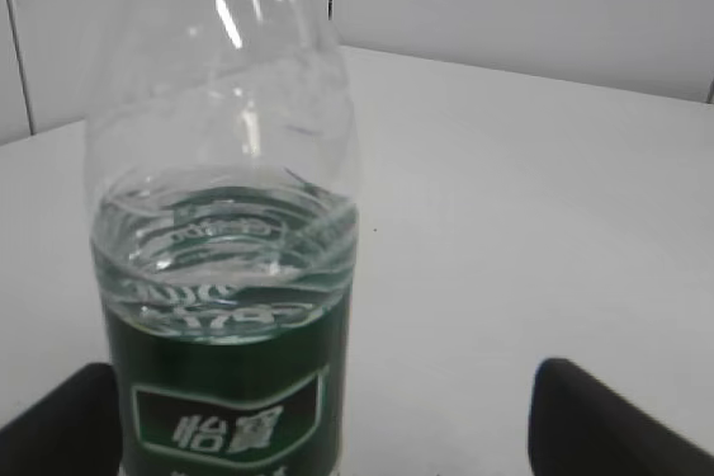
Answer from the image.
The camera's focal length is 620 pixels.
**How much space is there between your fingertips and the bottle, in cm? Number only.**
29.7

